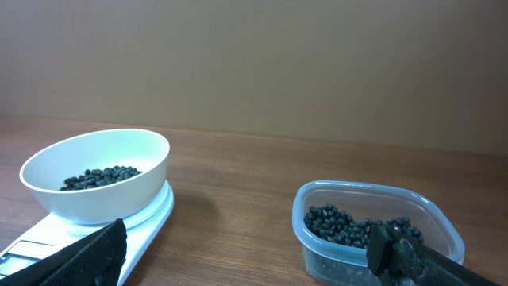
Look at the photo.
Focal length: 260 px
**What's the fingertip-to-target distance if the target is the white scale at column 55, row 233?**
331 millimetres

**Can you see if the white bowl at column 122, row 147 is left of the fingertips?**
yes

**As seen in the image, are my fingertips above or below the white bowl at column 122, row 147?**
below

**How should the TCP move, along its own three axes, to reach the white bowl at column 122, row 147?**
203 millimetres to the left; 102 millimetres down; 288 millimetres forward

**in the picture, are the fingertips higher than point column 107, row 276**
yes

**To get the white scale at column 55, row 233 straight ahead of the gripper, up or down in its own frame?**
down

